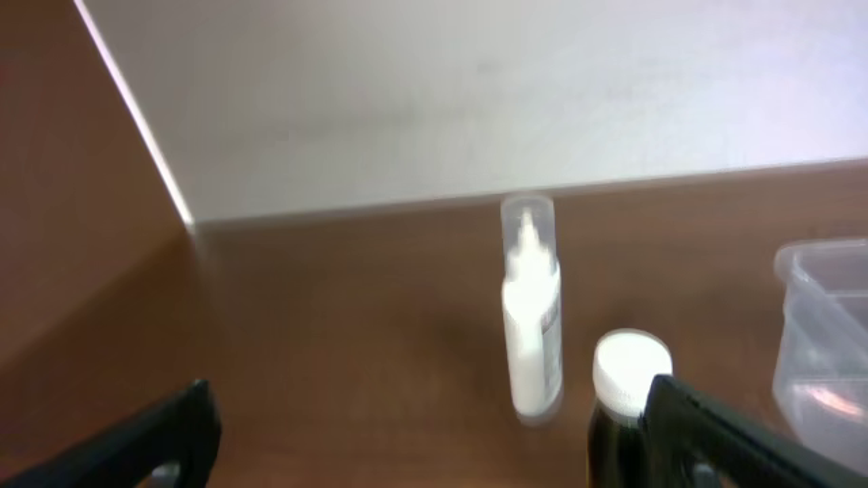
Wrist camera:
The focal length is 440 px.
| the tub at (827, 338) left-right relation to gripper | Right |
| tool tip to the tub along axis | 100 mm |
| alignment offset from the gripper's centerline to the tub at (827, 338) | Right: 192 mm, down: 62 mm |
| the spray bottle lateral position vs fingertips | Right: 57 mm |
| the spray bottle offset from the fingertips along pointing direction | 135 mm |
